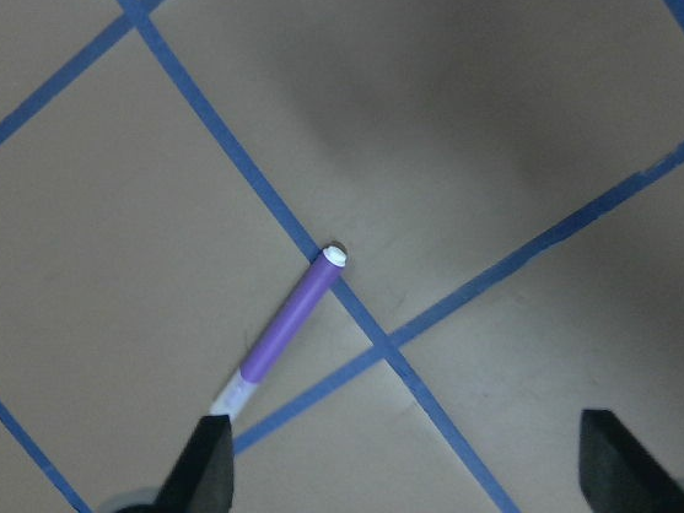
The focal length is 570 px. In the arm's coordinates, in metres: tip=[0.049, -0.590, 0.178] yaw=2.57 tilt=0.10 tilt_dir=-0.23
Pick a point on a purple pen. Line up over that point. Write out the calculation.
Purple pen: pixel (326, 268)
Spot straight below the gripper: (409, 274)
Offset right in the picture ≈ -0.048 m
Offset up in the picture ≈ 0.006 m
Picture right, in the arm's axes = (cos(yaw), sin(yaw)) = (cos(2.57), sin(2.57)) = (-0.841, 0.541)
Picture up, in the arm's axes = (-sin(yaw), cos(yaw)) = (-0.541, -0.841)
Move = offset right × picture right + offset up × picture up = -0.048 × (-0.841, 0.541) + 0.006 × (-0.541, -0.841) = (0.037, -0.031) m
New position = tip + move = (0.049, -0.590) + (0.037, -0.031) = (0.086, -0.621) m
Distance to move = √(0.037² + (-0.031)²) = 0.048 m
Lined up before the move (within 0.02 m)? 0.048 ≥ 0.02, so no
